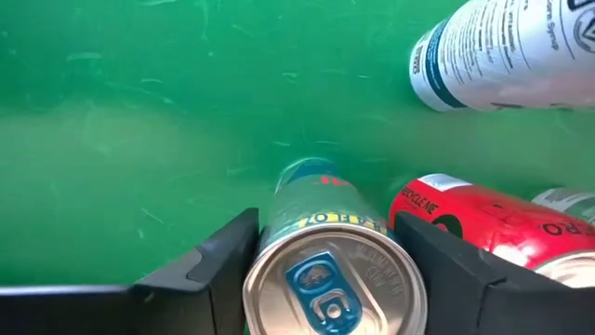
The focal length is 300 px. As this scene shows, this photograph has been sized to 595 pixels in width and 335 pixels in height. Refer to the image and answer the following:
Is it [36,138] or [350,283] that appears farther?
[36,138]

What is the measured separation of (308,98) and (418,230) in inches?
5.40

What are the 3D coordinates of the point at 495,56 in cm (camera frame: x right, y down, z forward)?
(7.1, -4.2, 10.9)

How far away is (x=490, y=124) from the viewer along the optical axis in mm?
208

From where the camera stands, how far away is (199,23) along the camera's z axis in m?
0.20

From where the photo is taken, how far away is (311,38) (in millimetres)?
198

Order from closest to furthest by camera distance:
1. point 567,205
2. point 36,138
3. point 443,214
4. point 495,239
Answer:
1. point 495,239
2. point 443,214
3. point 567,205
4. point 36,138

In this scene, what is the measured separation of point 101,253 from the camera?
0.22 meters

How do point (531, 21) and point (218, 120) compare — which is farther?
point (218, 120)

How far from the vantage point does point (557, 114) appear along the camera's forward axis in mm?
204

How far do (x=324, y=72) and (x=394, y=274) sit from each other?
0.502 ft

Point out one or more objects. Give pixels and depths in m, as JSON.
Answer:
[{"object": "red can", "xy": [465, 219], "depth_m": 0.128}, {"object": "white can", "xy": [503, 51], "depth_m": 0.104}]

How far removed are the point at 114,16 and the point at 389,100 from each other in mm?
192

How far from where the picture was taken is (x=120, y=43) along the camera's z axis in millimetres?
201

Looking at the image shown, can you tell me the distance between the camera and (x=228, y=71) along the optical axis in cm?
20.2

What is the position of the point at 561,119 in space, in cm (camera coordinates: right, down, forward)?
(17.9, -3.5, 20.4)

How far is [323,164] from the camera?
0.21m
